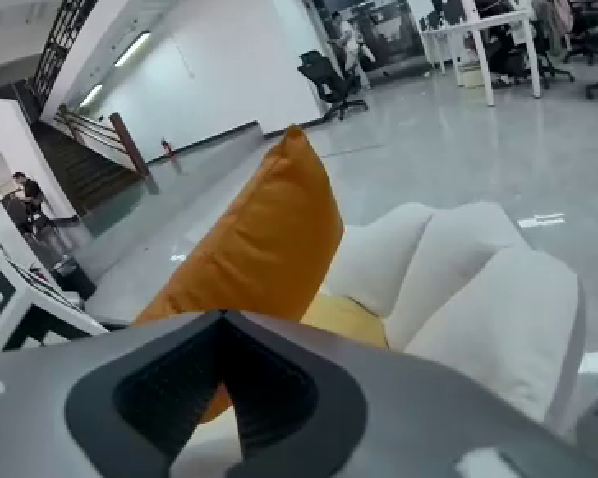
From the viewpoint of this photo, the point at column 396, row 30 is 3.91 meters away.
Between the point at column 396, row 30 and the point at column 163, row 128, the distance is 5.28 meters.
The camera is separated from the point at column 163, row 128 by 4.32 meters.
